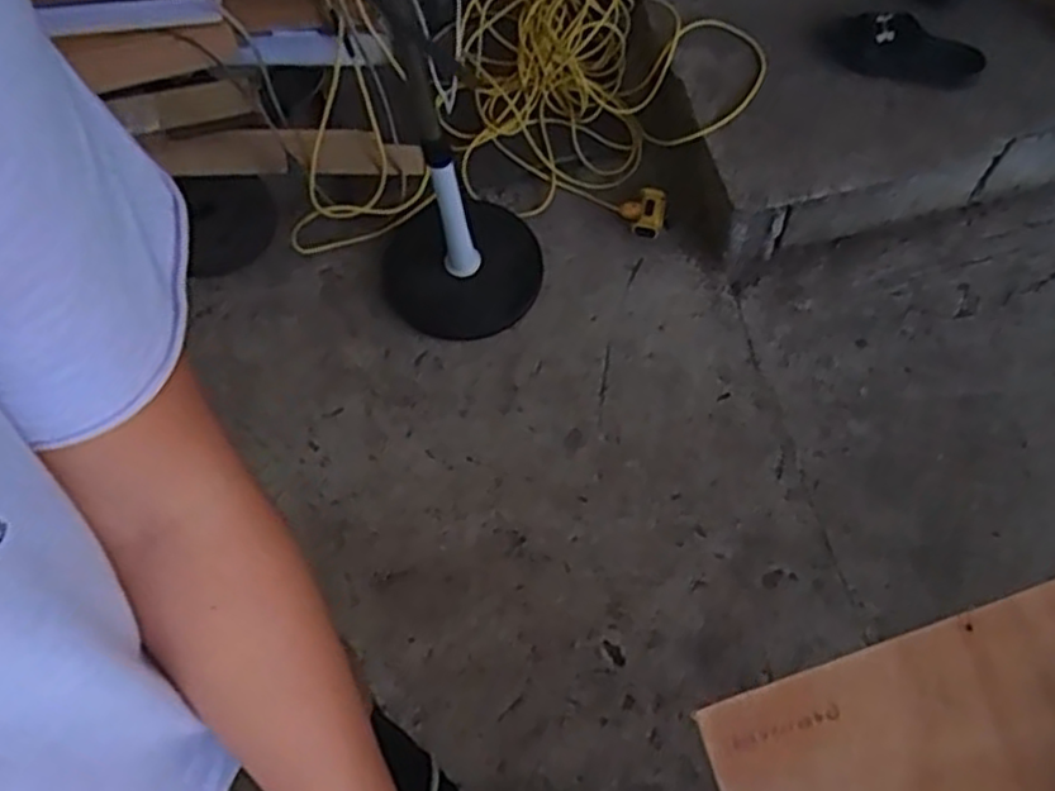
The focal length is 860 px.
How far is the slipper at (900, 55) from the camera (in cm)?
153.3
